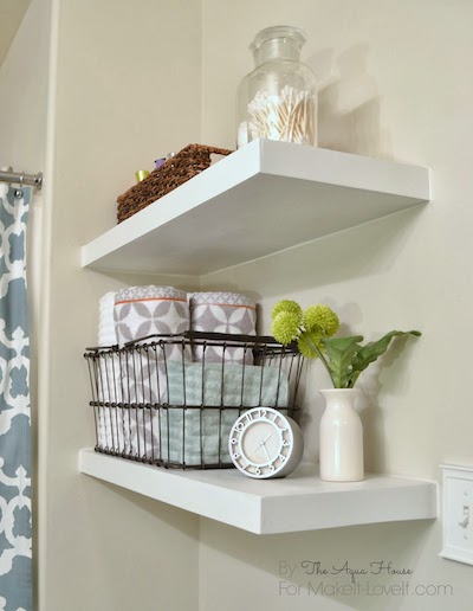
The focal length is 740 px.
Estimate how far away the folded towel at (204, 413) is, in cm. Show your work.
Endpoints: (160, 409), (286, 409)
Actual size ≈ 20.2 cm
Size in the image = 286 - 160 = 126 px
Distance = focal length × actual size / size in the image = 740 × 20.2 / 126 = 118.6 cm
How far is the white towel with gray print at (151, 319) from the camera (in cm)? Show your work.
Endpoints: (114, 315), (189, 315)
Actual size ≈ 13.7 cm
Size in the image = 189 - 114 = 75 px
Distance = focal length × actual size / size in the image = 740 × 13.7 / 75 = 135.2 cm
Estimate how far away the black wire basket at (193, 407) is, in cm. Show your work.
Endpoints: (90, 400), (301, 399)
Actual size ≈ 34.9 cm
Size in the image = √((301 - 90)² + (400 - 399)²) = 211 px
Distance = focal length × actual size / size in the image = 740 × 34.9 / 211 = 122.4 cm
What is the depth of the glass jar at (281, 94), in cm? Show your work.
Endpoints: (277, 25), (277, 141)
Actual size ≈ 17.8 cm
Size in the image = 141 - 25 = 116 px
Distance = focal length × actual size / size in the image = 740 × 17.8 / 116 = 113.6 cm
